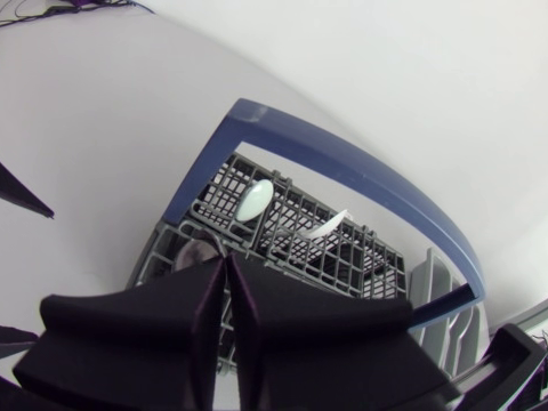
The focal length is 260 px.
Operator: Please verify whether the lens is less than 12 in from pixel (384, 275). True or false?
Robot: True
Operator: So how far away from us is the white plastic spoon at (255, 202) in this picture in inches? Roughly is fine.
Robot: The white plastic spoon at (255, 202) sits about 6 in away.
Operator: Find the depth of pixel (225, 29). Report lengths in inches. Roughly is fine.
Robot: It's 21 in away.
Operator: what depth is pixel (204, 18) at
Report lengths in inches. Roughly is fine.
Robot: The camera is 21 in from pixel (204, 18).
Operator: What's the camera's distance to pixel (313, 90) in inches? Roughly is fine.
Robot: 23 in.
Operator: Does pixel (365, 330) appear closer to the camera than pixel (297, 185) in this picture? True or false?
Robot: True
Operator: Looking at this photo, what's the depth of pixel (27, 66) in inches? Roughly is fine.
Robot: Roughly 10 in from the viewpoint.
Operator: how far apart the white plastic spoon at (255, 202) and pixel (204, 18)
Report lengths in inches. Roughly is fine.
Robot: The distance is about 24 in.
